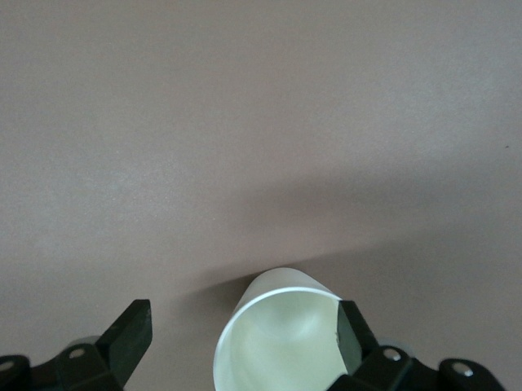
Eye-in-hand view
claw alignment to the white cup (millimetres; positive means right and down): [21, 43]
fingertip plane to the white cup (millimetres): 56
